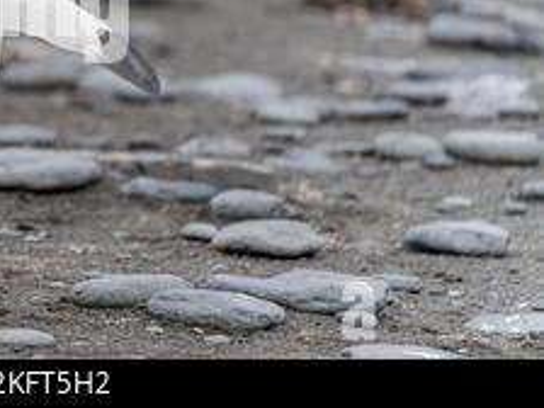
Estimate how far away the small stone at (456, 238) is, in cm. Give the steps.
Edge pixels: (403, 238), (510, 238)
True size ≈ 21.2 cm
Apparent size = 510 − 403 = 107 px
Focal length ≈ 4610 px
Depth = focal length × true size ÷ apparent size = 4610 × 21.2 ÷ 107 = 913.4 cm
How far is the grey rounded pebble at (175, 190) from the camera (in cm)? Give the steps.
Edge pixels: (120, 186), (214, 195)
True size ≈ 21.0 cm
Apparent size = √((214 − 120)² + (195 − 186)²) = 94 px
Depth = focal length × true size ÷ apparent size = 4610 × 21.0 ÷ 94 = 1029.9 cm
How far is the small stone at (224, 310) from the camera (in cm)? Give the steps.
Edge pixels: (148, 300), (285, 319)
True size ≈ 22.6 cm
Apparent size = √((285 − 148)² + (319 − 300)²) = 138 px
Depth = focal length × true size ÷ apparent size = 4610 × 22.6 ÷ 138 = 755.0 cm
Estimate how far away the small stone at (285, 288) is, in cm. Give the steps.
Edge pixels: (204, 280), (389, 298)
True size ≈ 32.1 cm
Apparent size = √((389 − 204)² + (298 − 280)²) = 186 px
Depth = focal length × true size ÷ apparent size = 4610 × 32.1 ÷ 186 = 795.6 cm
